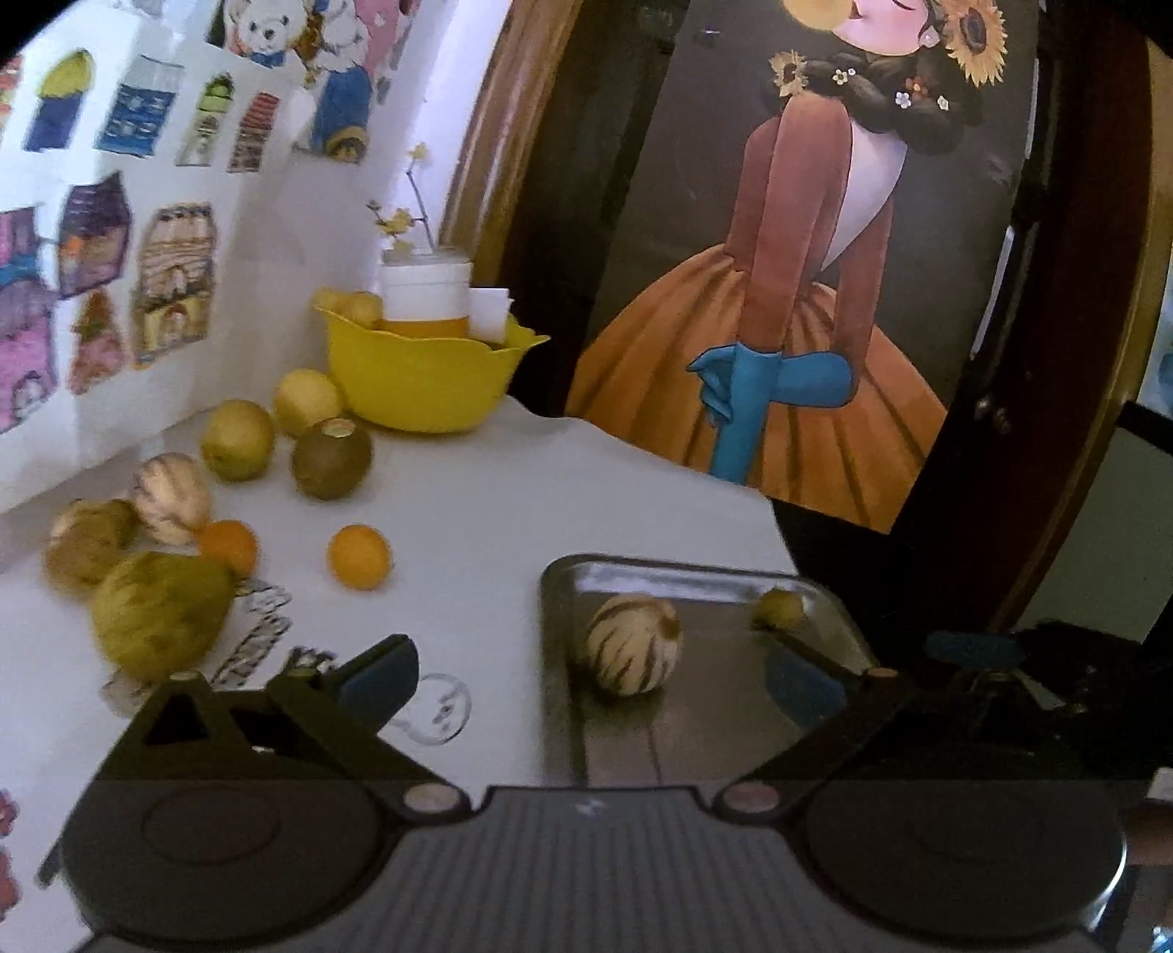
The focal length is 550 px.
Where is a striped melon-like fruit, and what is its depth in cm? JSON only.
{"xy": [633, 642], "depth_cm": 24.6}
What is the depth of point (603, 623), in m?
0.26
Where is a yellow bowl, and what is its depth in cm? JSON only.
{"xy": [420, 374], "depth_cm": 40.3}
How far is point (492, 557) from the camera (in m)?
0.34
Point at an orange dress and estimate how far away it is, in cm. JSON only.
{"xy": [798, 345], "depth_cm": 74.3}
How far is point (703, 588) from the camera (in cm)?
35.0
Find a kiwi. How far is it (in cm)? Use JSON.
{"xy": [330, 459], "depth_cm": 31.8}
